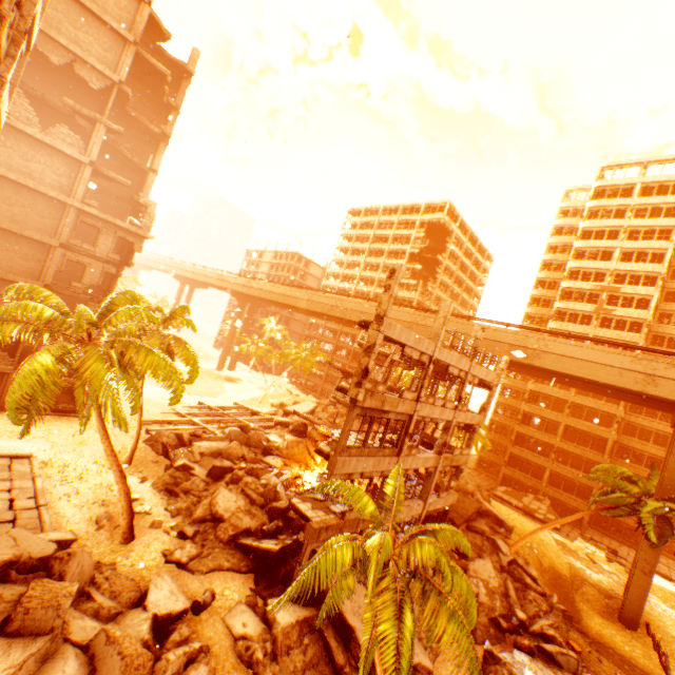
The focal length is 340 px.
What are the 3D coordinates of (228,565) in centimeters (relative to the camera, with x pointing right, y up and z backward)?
(-505, -1057, -1562)

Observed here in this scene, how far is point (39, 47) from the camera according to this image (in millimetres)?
21297

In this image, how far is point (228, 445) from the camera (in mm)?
27297

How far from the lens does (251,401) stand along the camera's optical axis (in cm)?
5966

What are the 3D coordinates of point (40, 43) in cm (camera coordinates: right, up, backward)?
(-1873, 1853, -2130)

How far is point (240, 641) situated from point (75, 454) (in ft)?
54.1

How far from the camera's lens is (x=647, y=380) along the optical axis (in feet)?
85.6

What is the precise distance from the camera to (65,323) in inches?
539

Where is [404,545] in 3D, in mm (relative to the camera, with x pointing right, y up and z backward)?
(1828, -5685, -9211)

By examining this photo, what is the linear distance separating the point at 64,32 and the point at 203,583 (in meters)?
33.5

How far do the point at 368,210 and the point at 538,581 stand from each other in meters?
67.2

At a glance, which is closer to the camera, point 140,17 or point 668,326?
point 140,17

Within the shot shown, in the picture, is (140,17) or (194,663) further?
(140,17)

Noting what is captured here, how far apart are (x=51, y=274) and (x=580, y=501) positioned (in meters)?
57.3

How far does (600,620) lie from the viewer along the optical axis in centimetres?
2591

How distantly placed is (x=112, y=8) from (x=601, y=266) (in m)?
56.3

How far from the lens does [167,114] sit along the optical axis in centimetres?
3231

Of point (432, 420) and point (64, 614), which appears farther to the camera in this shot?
point (432, 420)

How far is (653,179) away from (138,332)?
61.0 meters

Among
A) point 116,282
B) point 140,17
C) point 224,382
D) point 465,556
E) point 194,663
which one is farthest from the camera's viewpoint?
point 224,382

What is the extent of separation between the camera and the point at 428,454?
2059 cm

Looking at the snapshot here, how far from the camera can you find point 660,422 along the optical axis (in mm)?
41094

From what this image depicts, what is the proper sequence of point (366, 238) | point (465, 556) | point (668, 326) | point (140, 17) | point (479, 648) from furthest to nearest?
point (366, 238) > point (668, 326) > point (140, 17) > point (465, 556) > point (479, 648)
